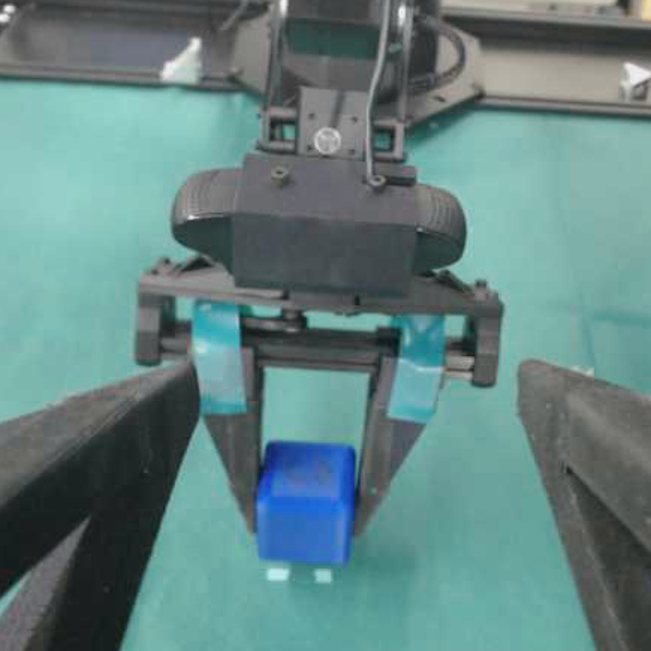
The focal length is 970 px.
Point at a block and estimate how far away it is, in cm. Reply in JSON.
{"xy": [306, 503], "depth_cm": 35.5}
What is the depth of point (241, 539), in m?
0.440
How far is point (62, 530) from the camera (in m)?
0.105
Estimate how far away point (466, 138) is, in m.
0.709
